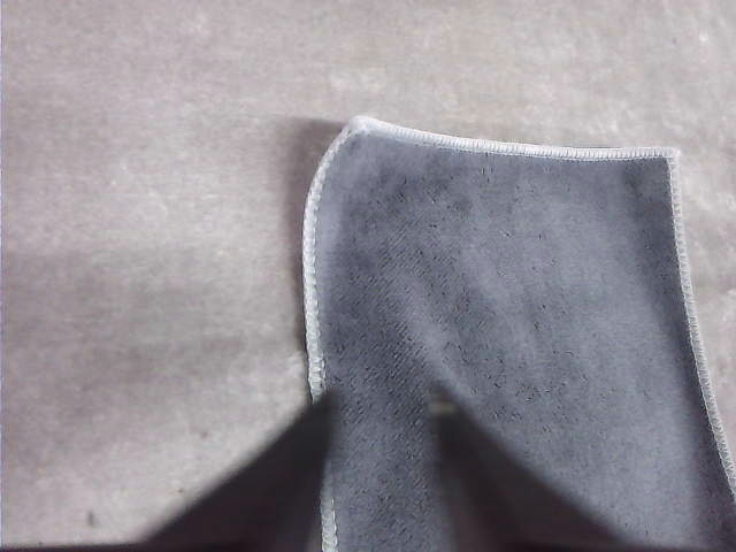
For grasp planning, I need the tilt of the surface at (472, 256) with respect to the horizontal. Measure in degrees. around 0°
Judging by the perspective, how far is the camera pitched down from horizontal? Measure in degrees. around 62°
